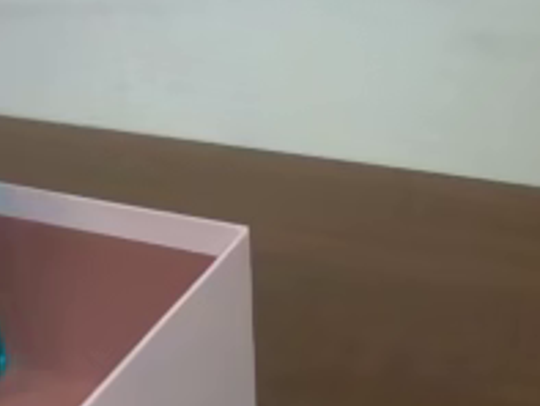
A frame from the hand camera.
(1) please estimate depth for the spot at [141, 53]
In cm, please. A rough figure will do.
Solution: 67 cm.
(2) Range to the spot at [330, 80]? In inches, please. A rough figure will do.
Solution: 25 in.
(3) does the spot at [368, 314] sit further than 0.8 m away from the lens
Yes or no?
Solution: No.
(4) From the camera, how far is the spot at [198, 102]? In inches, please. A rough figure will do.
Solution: 26 in.
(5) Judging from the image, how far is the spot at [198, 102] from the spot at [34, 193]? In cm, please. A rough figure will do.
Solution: 31 cm.
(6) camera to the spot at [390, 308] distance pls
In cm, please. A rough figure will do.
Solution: 47 cm.
